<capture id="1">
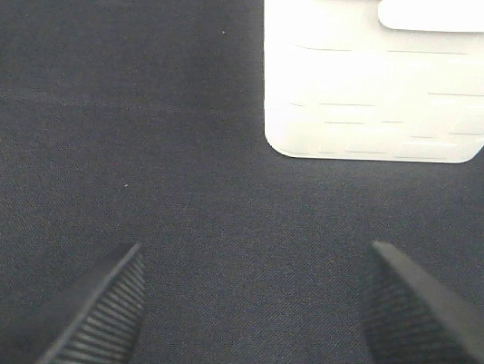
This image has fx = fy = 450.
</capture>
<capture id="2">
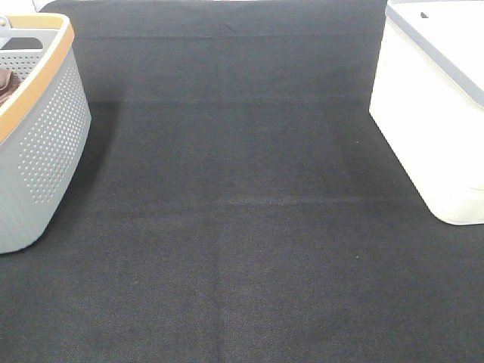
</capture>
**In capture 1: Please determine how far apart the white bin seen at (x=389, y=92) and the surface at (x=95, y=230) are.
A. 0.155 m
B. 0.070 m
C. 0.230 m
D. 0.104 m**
C.

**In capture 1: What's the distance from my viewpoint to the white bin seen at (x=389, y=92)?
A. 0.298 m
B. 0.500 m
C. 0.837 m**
A.

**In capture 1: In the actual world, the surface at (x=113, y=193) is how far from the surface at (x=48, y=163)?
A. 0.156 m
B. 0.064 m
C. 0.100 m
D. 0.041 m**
B.

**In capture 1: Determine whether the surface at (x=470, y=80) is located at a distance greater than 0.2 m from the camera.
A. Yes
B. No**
A.

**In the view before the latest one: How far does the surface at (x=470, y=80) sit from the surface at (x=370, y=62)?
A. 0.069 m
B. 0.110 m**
A.

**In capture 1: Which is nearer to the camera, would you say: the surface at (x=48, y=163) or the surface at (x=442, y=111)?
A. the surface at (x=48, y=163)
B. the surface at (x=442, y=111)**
B.

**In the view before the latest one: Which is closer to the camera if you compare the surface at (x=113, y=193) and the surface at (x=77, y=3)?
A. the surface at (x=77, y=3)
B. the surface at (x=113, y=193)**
B.

